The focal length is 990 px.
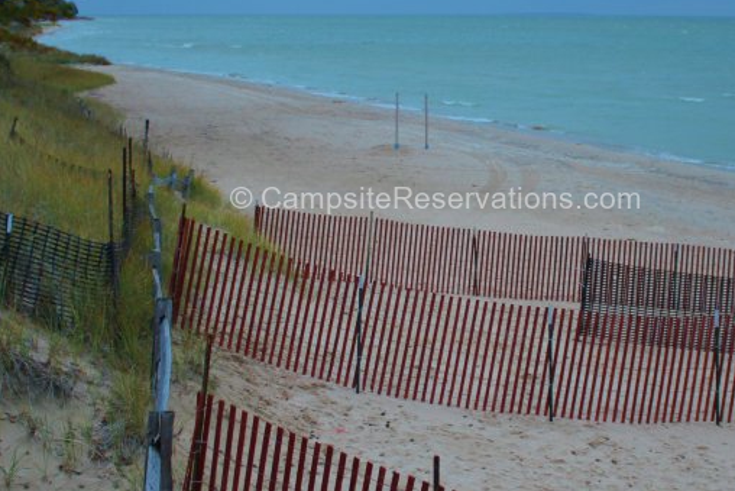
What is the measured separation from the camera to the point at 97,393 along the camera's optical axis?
724 centimetres

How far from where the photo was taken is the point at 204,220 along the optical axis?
14.9 meters

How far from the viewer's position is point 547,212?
25.4 meters

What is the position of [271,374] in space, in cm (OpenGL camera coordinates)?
(-92, -125, -984)

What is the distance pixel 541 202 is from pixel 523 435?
18078 millimetres

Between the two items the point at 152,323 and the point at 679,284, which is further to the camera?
the point at 679,284

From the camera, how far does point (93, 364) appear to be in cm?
760

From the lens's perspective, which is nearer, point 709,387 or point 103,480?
point 103,480

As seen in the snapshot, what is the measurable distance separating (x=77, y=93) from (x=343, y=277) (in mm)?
33661

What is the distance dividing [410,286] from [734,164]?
1033 inches

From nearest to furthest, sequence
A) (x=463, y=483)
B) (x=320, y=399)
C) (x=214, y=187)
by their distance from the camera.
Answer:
(x=463, y=483), (x=320, y=399), (x=214, y=187)

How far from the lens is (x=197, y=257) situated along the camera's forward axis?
1067 cm

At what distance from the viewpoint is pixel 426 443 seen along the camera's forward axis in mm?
8935

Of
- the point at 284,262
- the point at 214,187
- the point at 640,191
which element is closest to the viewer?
the point at 284,262

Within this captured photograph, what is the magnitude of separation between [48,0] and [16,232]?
20287 millimetres

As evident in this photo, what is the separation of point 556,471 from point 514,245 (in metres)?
8.10

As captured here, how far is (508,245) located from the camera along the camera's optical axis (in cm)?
1644

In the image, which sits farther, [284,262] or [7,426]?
[284,262]

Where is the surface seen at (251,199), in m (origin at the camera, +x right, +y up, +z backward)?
(-2.76, 1.12, -24.11)

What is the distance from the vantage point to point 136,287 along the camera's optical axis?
8.76 meters

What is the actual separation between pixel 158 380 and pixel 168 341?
0.39 meters

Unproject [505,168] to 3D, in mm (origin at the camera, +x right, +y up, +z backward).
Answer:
(4651, 2574, -33019)

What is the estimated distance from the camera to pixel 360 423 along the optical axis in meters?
9.19
